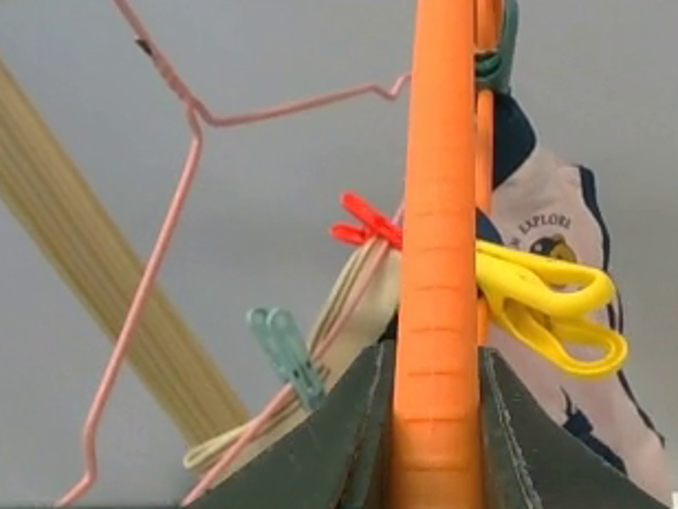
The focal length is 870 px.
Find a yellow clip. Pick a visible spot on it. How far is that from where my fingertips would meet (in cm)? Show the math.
Where the fingertips would meet: pixel (434, 368), depth: about 14.9 cm
Yellow clip: pixel (540, 296), depth: about 20.2 cm
Ahead = object depth - fingertip depth = 20.2 - 14.9 = 5.3 cm
Right of the fingertips: about 2.4 cm
Down from the fingertips: about -1.1 cm
Straight-line distance = sqrt(ahead^2 + right^2 + down^2) = sqrt(5.3^2 + 2.4^2 + (-1.1)^2) = 5.9 cm
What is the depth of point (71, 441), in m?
0.875
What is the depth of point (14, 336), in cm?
82.9
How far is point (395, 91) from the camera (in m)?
0.566
